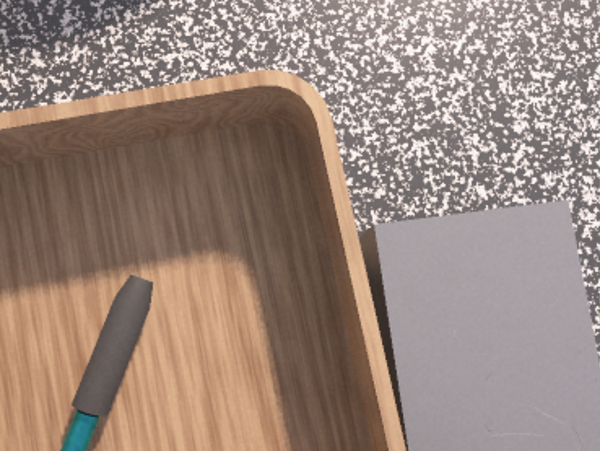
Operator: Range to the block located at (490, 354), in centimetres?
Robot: 15.5 cm from the camera.
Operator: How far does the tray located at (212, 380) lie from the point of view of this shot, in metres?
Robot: 0.177 m, roughly.
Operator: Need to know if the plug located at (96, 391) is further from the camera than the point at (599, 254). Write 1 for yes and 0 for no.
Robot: 0
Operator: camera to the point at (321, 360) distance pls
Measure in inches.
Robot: Its depth is about 7.1 in.
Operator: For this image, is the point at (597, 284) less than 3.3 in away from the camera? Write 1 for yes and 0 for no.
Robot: 0
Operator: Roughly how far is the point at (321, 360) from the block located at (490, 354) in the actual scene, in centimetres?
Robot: ~4.9 cm
